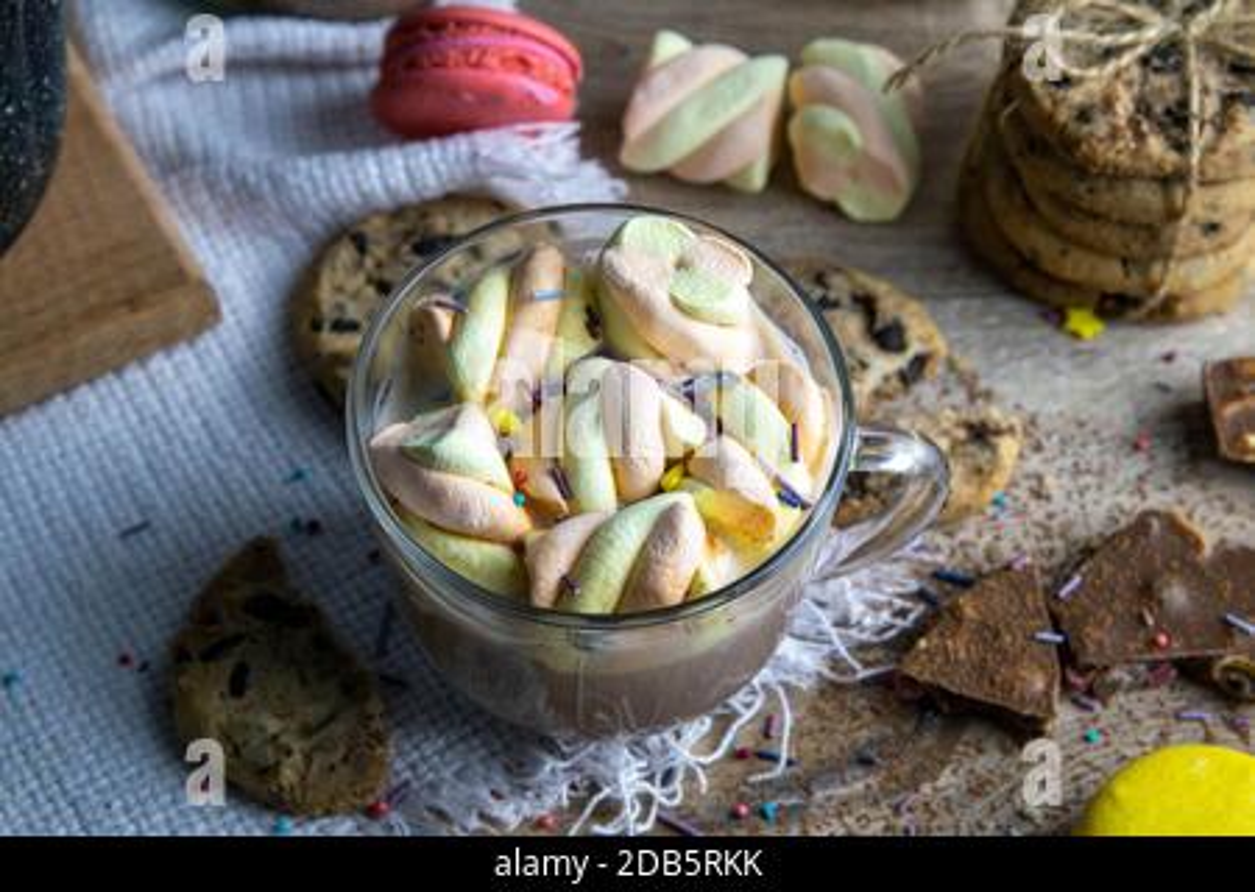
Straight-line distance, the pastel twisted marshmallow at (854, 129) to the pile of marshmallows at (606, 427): 14.4 cm.
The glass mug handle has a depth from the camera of 56.3 cm.
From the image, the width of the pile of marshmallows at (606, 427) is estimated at 8.5 cm.
